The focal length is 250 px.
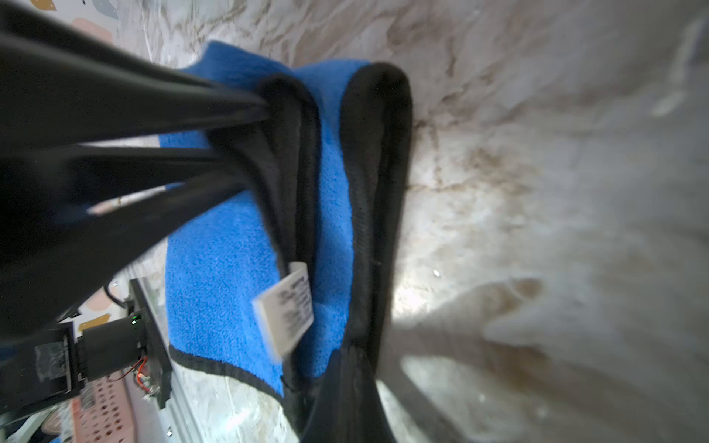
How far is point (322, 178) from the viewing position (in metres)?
0.091

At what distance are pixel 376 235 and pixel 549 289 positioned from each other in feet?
0.161

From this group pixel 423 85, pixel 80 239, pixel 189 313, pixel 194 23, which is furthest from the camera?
pixel 194 23

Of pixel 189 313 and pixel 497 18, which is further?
pixel 189 313

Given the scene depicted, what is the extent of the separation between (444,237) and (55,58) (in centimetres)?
9.2

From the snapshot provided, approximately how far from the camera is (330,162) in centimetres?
8.8

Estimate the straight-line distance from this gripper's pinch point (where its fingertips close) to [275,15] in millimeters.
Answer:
155

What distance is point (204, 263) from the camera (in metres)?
0.123

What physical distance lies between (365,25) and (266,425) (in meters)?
0.206

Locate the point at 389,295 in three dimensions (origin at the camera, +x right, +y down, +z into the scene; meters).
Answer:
(0.015, 0.026, 0.091)

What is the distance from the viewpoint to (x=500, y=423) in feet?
0.228

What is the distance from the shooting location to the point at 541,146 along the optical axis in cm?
6.0

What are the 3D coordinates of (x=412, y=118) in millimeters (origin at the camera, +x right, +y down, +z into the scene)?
(21, -31, 81)

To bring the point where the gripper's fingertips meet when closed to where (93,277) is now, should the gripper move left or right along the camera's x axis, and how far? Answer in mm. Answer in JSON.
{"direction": "left", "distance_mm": 62}

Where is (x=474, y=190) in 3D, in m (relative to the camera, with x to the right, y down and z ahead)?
(0.036, -0.008, 0.070)

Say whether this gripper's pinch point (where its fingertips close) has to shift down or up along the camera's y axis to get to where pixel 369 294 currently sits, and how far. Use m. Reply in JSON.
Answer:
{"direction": "up", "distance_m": 0.026}

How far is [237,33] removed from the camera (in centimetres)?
15.2

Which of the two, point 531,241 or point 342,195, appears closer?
point 531,241

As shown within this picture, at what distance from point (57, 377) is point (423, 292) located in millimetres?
442

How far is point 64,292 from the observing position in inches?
2.19

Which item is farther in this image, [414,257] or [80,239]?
[414,257]

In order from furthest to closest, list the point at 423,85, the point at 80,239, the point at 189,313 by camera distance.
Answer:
the point at 189,313 > the point at 423,85 > the point at 80,239

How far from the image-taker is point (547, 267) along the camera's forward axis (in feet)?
0.199

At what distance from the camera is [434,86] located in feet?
0.249

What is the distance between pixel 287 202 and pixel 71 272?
56 millimetres

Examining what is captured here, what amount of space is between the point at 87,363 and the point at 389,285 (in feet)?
1.386

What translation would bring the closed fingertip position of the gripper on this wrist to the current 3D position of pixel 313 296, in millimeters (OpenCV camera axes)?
(-14, -23, 2)
